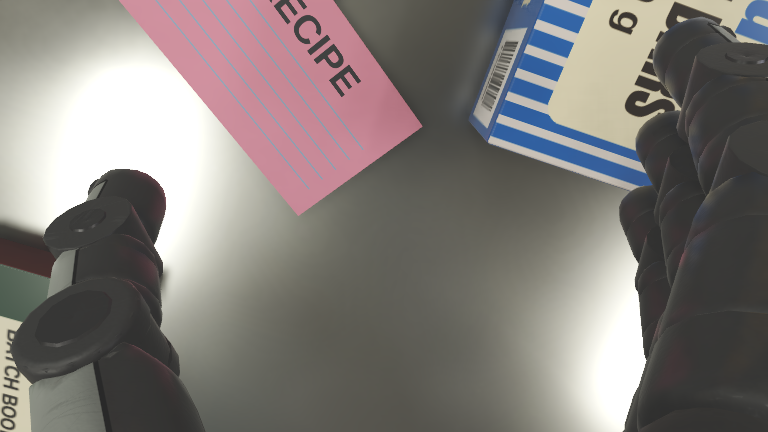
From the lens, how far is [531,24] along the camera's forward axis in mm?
173

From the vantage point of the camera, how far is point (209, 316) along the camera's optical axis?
10.80 inches

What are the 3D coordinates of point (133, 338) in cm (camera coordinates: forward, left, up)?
(8.8, 4.4, -2.2)

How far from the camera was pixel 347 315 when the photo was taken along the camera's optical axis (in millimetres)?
272

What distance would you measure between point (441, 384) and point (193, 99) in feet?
0.658

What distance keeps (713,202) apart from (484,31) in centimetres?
17.4

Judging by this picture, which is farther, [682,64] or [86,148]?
[86,148]

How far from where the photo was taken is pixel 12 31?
0.747 ft

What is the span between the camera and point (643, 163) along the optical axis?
0.413 ft

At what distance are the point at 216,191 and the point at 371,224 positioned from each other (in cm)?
7.9

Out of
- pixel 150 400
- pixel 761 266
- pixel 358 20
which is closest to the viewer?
pixel 761 266

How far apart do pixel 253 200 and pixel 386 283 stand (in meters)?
0.081

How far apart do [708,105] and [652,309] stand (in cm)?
4.7

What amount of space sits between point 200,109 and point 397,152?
0.314 ft

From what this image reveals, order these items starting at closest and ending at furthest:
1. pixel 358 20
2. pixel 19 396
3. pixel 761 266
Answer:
pixel 761 266, pixel 358 20, pixel 19 396

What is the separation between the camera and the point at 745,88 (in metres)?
0.083

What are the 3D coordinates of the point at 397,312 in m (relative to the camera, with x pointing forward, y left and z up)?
(0.270, -0.007, -0.052)

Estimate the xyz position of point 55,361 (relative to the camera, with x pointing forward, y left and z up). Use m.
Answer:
(0.081, 0.054, -0.024)

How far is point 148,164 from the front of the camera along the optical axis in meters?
0.247

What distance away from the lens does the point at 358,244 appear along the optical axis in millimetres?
258

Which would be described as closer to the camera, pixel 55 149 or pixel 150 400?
pixel 150 400

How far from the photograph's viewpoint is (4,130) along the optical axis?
24.3cm

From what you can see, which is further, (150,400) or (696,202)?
(696,202)
